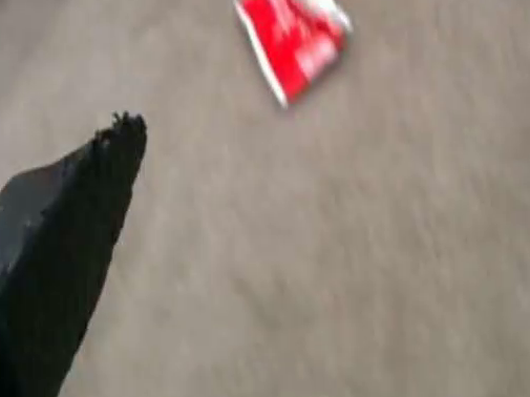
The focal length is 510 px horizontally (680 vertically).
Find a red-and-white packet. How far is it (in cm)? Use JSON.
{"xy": [296, 23], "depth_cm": 56.1}
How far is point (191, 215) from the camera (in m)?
0.464
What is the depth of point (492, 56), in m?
0.494
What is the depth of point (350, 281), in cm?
39.2
